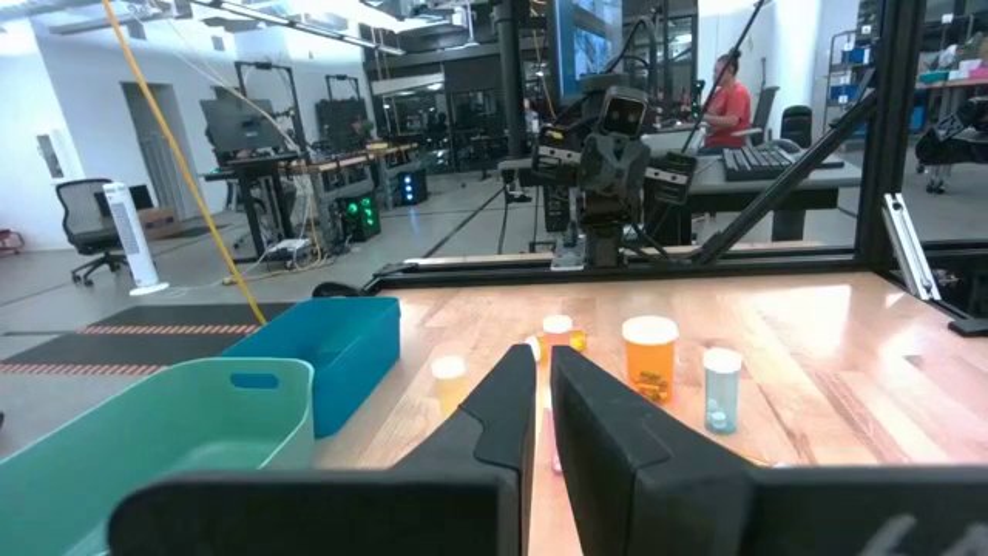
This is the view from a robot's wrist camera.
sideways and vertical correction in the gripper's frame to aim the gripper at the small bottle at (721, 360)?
right by 15.6 cm / down by 12.6 cm
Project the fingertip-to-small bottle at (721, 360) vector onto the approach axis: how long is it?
roughly 23.4 cm
